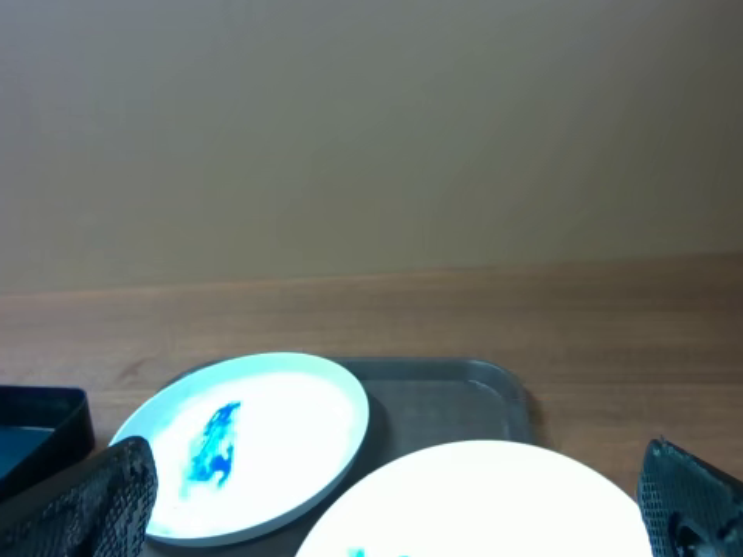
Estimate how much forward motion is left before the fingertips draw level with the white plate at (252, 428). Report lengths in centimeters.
about 22.5 cm
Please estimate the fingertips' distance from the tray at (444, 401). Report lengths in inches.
about 12.2 in
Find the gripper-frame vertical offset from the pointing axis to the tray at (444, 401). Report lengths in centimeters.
down 18.2 cm
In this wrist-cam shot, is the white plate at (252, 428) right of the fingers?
no
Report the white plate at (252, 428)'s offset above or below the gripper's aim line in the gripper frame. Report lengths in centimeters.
down 19.0 cm
